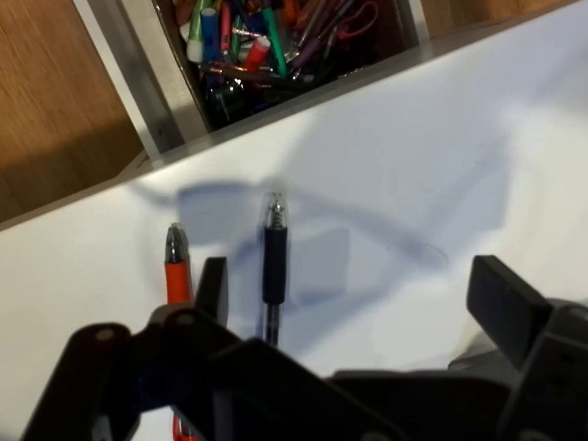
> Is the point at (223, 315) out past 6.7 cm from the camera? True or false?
true
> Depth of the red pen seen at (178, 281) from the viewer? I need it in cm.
The estimated depth of the red pen seen at (178, 281) from the camera is 20.1 cm.
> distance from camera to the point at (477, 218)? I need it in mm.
Relative to the camera, the point at (477, 218) sits at a depth of 231 mm.
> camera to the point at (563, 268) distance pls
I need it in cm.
The camera is separated from the point at (563, 268) by 24.9 cm.
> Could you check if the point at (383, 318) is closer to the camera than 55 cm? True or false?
true
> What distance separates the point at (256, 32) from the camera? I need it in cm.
The estimated depth of the point at (256, 32) from the camera is 48.8 cm.
